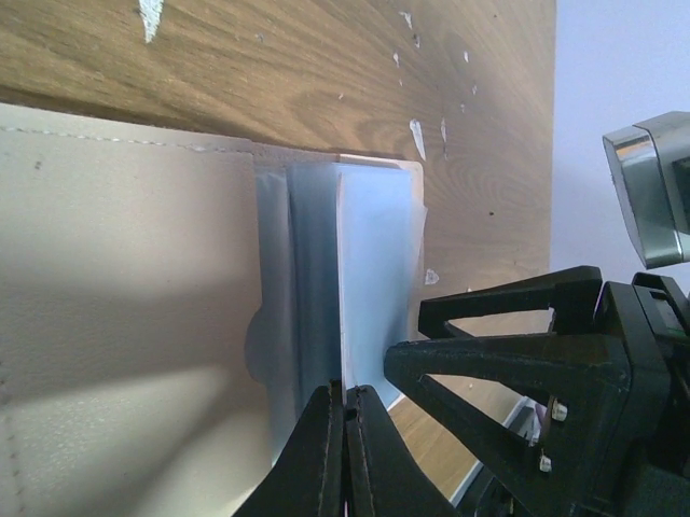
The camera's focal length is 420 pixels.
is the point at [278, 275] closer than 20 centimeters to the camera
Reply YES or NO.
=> YES
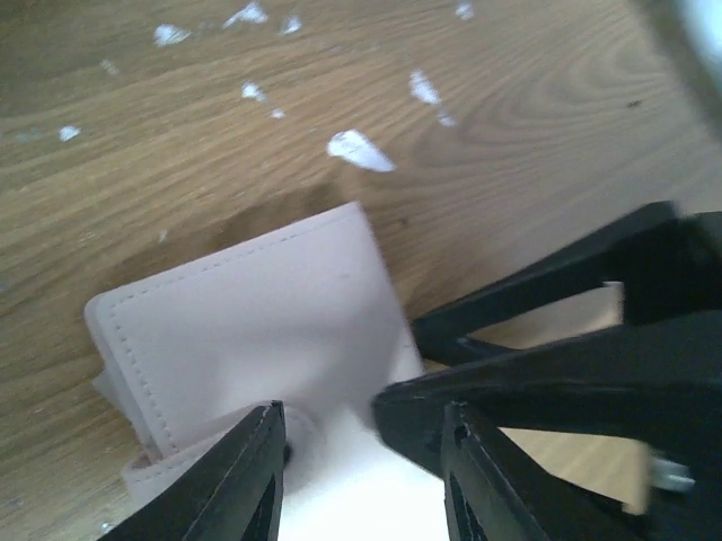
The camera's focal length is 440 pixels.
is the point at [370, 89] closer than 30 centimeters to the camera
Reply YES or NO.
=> YES
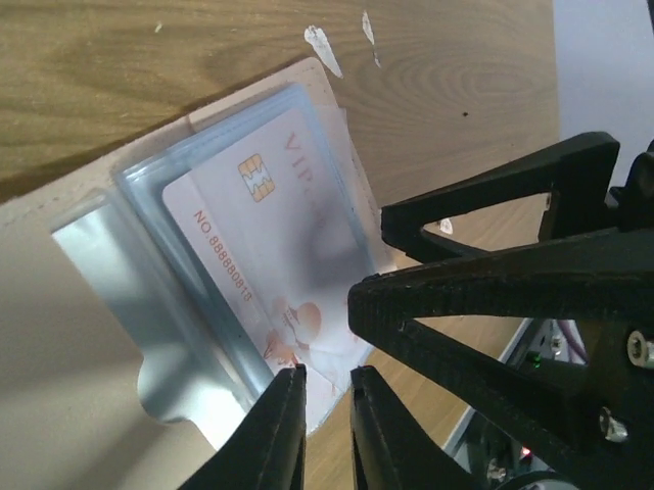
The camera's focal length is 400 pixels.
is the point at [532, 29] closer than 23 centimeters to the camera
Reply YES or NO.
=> NO
